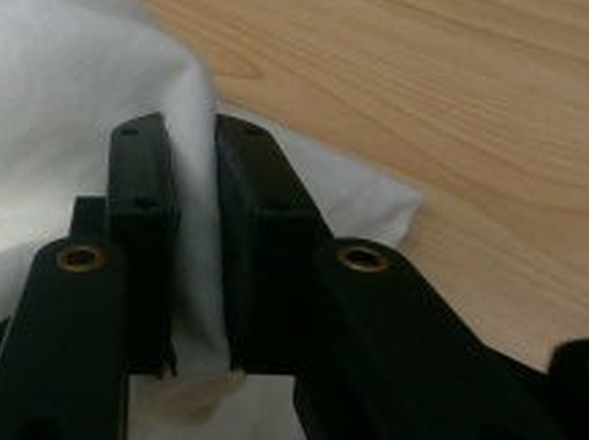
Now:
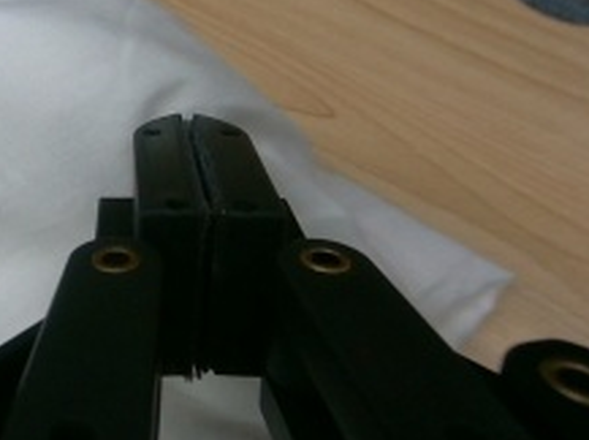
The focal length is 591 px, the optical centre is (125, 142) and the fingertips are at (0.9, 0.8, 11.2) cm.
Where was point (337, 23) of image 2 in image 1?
out of view
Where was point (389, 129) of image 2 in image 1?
[320, 85]
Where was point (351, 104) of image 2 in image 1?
[280, 63]
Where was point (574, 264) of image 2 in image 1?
[517, 209]
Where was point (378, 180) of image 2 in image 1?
[310, 138]
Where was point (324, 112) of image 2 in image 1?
[252, 73]
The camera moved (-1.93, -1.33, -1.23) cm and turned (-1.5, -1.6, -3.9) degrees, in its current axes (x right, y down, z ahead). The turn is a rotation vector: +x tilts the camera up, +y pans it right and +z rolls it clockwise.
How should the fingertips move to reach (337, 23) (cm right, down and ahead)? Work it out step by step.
Same point in image 1: out of view, so can't triangulate
Depth ≈ 21.1 cm
Right of the camera = (x - centre x) · depth / focal length = (337 - 125) · 21.1 / 591 = 7.6 cm
Down from the camera = (y - centre y) · depth / focal length = (23 - 142) · 21.1 / 591 = -4.2 cm
Offset = (right, down, depth) - fingertips = (7.6, -4.2, 21.1) - (0.9, 0.8, 11.2) = (6.7, -5.0, 9.9) cm
Would the fingertips close on that exact spot? no
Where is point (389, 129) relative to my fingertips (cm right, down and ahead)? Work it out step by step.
Same point in image 1: (320, 85)
Lens distortion: small
Without the rotation = (320, 85) rotated by (1.5, 1.6, 3.9) degrees = (343, 83)
Disparity in x = 343 - 389 = -46 px
Pixels from centre = 343 - 125 = 218 px
Depth = (focal length · move right - pixels from centre · move ahead) / disparity = (591 · (-1.93) - 218 · (-1.23)) / (-46) = (-1140.63 - (-268.14)) / (-46) = -872.49 / (-46) = 19.0 cm
Right of the camera = (x - centre x) · depth / focal length = (389 - 125) · 19.0 / 591 = 8.5 cm
Down from the camera = (y - centre y) · depth / focal length = (129 - 142) · 19.0 / 591 = -0.4 cm
Offset = (right, down, depth) - fingertips = (8.5, -0.4, 19.0) - (0.9, 0.8, 11.2) = (7.6, -1.2, 7.8) cm
Would the fingertips close on that exact spot? no
